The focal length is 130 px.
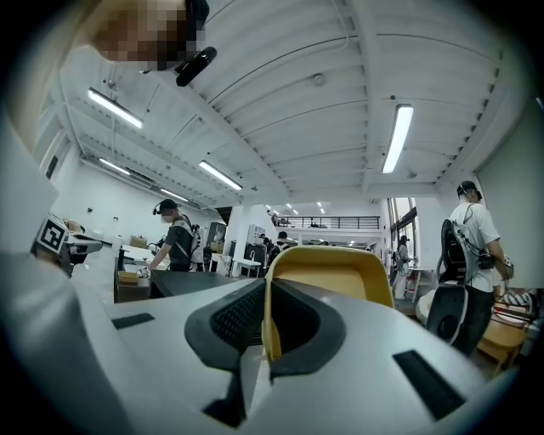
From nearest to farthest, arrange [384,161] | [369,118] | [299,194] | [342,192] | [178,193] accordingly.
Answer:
[369,118]
[384,161]
[342,192]
[299,194]
[178,193]

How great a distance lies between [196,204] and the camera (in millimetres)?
4874

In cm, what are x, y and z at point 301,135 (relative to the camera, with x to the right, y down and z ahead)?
(48.1, -124.5, 177.9)

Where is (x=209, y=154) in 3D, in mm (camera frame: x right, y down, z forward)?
(-1309, -1325, 2469)

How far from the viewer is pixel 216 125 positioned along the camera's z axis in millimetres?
1534

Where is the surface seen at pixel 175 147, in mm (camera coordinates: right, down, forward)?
(-2098, -1513, 2270)

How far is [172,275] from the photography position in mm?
415

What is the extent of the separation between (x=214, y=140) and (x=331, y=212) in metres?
4.320

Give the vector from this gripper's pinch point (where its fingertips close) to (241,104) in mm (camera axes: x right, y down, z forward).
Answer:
(-371, -1536, 1264)

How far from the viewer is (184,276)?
1.489ft

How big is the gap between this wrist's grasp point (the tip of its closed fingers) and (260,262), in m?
3.973

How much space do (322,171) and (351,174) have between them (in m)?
0.645

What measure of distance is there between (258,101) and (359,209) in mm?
4595

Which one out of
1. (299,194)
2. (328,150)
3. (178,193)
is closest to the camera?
(328,150)

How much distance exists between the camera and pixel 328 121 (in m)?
1.434

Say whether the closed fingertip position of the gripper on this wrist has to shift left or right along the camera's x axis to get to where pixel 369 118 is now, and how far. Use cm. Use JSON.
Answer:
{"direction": "right", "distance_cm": 127.5}

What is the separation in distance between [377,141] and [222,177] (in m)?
2.994

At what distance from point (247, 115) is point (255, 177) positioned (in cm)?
175.7

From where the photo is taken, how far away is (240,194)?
439.7 cm

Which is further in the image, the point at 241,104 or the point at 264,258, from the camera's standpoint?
the point at 264,258

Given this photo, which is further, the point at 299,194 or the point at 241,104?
the point at 299,194

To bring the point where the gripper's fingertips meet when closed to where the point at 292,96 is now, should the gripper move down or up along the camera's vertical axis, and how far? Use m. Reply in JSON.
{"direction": "up", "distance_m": 1.485}

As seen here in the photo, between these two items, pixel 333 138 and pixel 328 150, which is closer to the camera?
pixel 333 138

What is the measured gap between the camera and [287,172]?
2799 millimetres

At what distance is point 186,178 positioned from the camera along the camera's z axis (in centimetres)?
367.9

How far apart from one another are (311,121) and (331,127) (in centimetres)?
31.0

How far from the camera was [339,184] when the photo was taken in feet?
9.504
